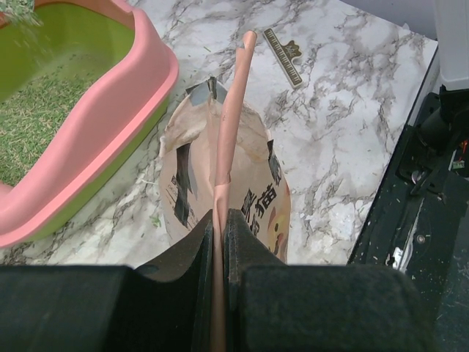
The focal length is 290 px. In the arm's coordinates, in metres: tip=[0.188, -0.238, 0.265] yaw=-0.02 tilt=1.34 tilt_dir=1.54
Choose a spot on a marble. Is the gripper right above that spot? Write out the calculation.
Marble: pixel (335, 126)
Going straight down, the gripper lands at: (223, 215)
Gap right in the image ~ 0.190 m
Gap up in the image ~ 0.247 m
Image right, in the arm's axes = (cos(yaw), sin(yaw)) = (cos(-0.02), sin(-0.02)) = (1.000, -0.020)
Image up, in the arm's axes = (-sin(yaw), cos(yaw)) = (0.020, 1.000)
Move = gap right * image right + gap up * image up = 0.190 * (1.000, -0.020) + 0.247 * (0.020, 1.000) = (0.195, 0.243) m
New position = tip + move = (0.188, -0.238) + (0.195, 0.243) = (0.383, 0.005) m
Distance to move = sqrt(0.195**2 + 0.243**2) = 0.312 m
Lined up (within 0.02 m)? 0.312 >= 0.02, so no
